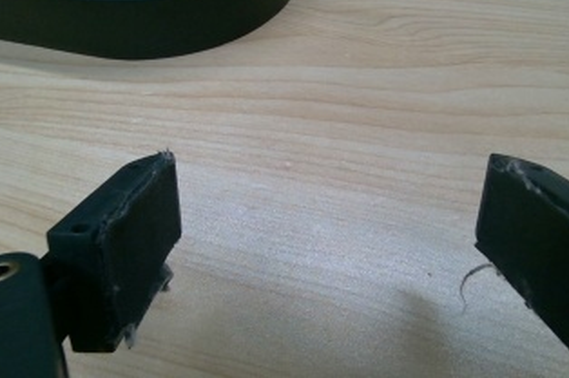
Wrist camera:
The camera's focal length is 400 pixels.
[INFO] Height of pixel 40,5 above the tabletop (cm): 2.4
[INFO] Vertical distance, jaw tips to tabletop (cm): 2.3
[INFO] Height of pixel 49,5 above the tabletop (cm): 2.5
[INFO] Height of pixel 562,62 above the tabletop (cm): 0.0
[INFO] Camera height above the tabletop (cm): 11.7
